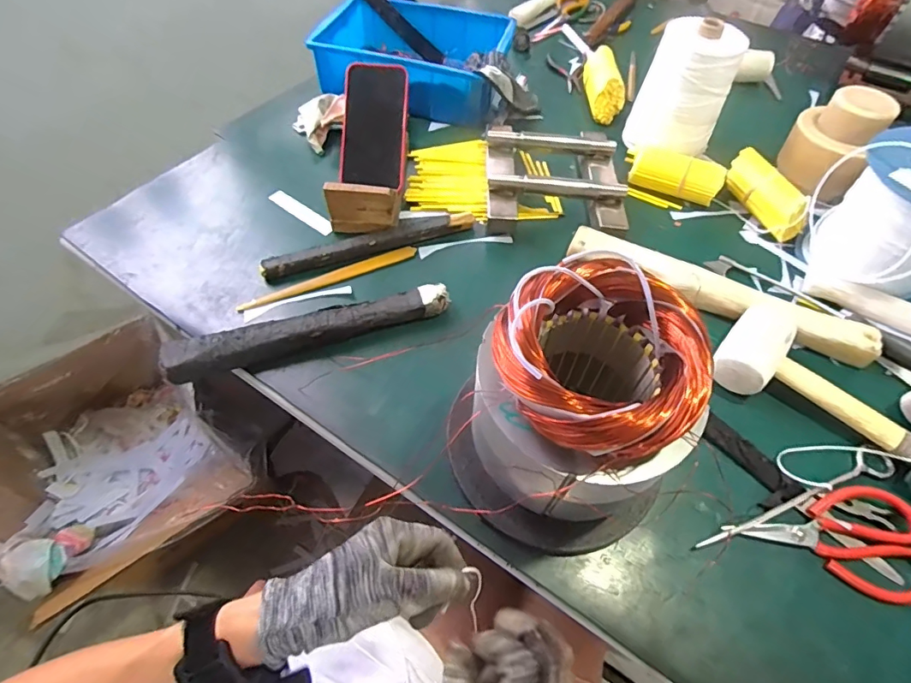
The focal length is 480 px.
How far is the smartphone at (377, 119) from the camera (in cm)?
62.8
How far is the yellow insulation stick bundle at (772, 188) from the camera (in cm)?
63.6
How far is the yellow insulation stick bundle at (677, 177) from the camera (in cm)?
65.5
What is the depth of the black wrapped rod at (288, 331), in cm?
51.2
